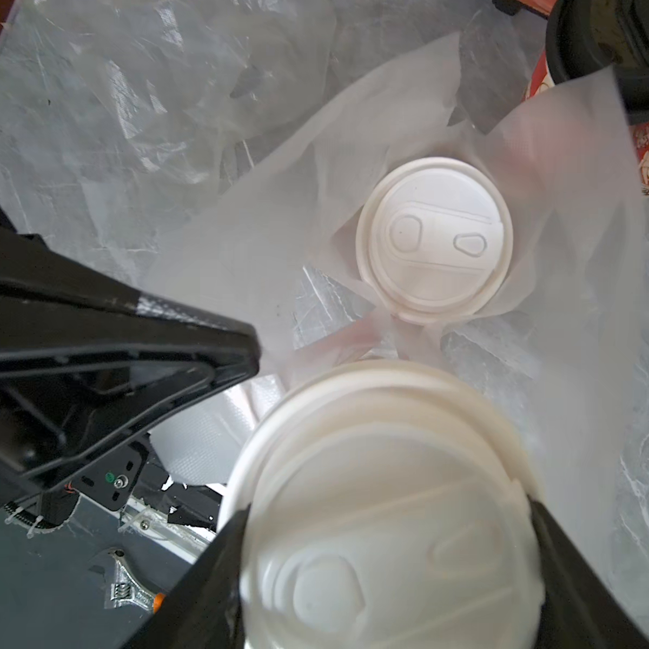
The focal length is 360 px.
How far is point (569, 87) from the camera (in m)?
0.205
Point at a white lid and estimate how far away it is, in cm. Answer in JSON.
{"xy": [382, 478], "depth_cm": 8.2}
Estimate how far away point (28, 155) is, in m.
0.408
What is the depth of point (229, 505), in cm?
9.4
